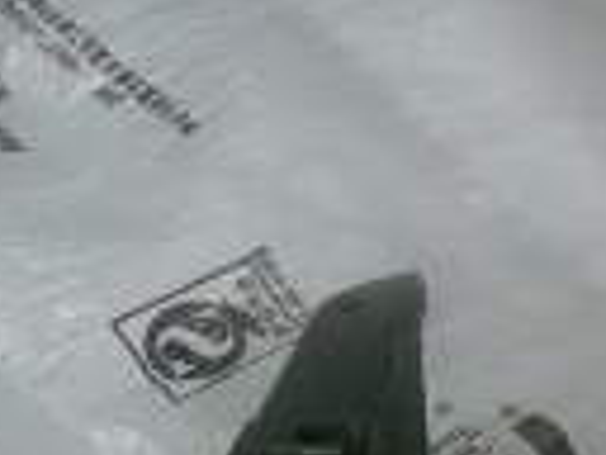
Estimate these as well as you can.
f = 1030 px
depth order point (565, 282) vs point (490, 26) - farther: Point (490, 26)
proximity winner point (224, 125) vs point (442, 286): Point (442, 286)
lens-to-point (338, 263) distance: 152 mm
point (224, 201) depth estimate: 160 mm
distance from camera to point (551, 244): 151 mm
